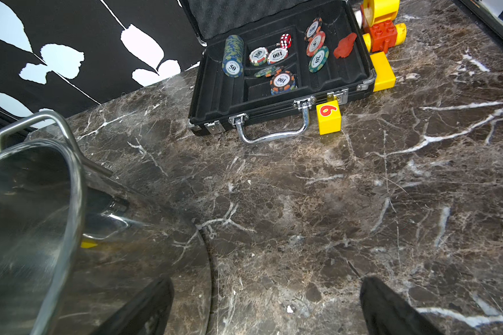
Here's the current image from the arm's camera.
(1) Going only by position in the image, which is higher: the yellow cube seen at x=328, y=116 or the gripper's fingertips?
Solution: the yellow cube seen at x=328, y=116
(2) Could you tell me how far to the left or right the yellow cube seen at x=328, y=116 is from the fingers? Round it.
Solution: right by 8cm
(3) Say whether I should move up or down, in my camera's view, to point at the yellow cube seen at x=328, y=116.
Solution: up
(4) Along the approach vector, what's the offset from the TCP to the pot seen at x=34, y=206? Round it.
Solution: 11cm
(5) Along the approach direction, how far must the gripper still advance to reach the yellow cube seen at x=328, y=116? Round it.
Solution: 19cm
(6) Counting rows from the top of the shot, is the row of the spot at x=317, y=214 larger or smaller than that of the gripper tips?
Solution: smaller
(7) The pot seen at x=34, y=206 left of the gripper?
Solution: yep
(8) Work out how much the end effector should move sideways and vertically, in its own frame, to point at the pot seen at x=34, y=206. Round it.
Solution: left by 26cm, down by 4cm
